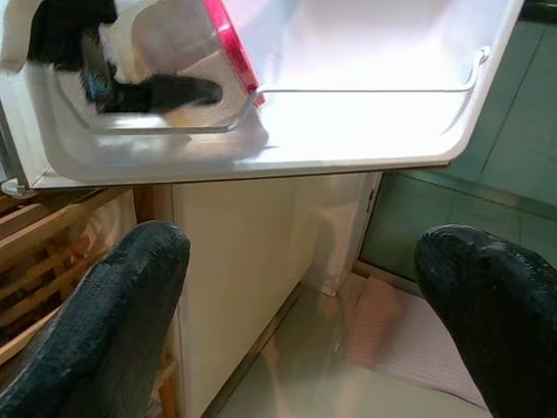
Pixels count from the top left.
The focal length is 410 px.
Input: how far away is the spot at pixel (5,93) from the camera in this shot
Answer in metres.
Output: 0.275
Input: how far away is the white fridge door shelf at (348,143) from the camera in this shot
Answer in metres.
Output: 0.294
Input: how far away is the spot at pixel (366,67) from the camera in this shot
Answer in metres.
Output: 0.296
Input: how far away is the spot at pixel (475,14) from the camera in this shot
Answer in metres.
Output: 0.275
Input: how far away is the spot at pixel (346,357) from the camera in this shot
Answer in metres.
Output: 0.917
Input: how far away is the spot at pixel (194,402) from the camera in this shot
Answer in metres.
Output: 0.745
